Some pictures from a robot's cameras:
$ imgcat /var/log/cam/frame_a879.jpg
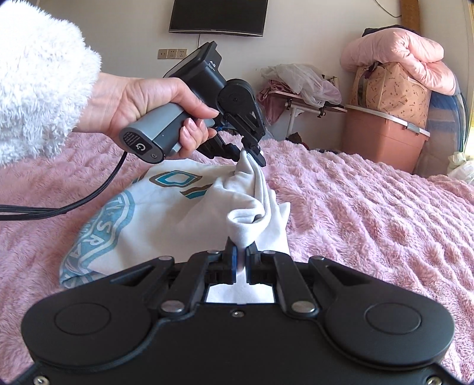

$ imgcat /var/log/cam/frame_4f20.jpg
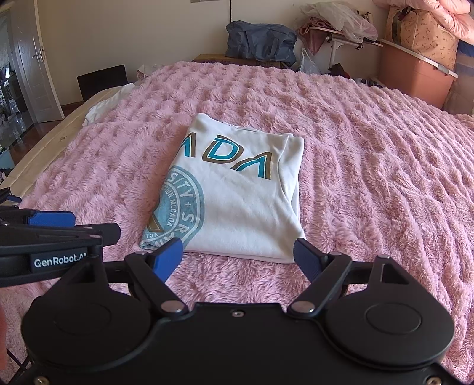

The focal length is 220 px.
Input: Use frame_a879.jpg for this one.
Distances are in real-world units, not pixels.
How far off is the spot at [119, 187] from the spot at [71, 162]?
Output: 0.218 meters
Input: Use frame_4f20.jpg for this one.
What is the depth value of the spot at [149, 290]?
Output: 0.062 meters
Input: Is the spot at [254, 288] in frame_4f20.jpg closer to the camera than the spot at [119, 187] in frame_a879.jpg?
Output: yep
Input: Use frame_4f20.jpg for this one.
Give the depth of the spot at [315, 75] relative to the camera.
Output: 0.899 meters
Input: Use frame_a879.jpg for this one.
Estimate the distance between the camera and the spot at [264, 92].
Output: 1.450 meters
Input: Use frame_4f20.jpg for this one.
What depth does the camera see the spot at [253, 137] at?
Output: 0.454 meters
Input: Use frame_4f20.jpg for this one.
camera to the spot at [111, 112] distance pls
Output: 0.597 meters
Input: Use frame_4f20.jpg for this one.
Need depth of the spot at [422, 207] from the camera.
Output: 0.342 meters
